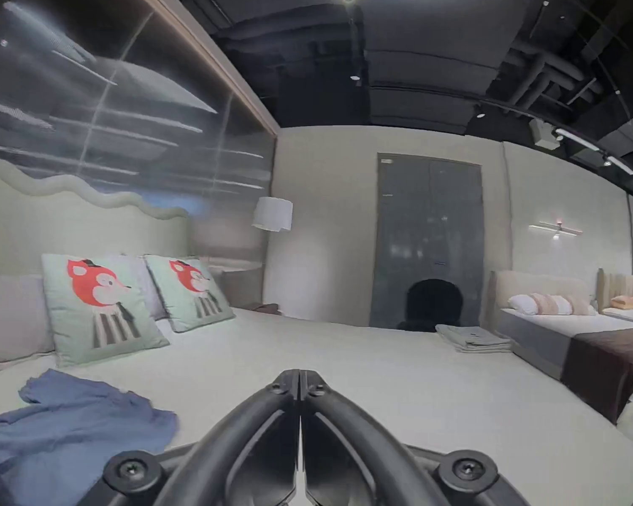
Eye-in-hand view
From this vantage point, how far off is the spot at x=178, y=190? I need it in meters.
Close to 1.513 m.
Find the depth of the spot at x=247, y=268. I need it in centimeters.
Estimated at 263.1 cm.
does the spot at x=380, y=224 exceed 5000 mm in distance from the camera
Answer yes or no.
No
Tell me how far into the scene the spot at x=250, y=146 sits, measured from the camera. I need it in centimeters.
Its depth is about 252.3 cm.
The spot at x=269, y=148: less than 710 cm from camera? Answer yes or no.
Yes
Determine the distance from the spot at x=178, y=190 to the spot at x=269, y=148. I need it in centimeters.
The distance is about 185.3 cm.
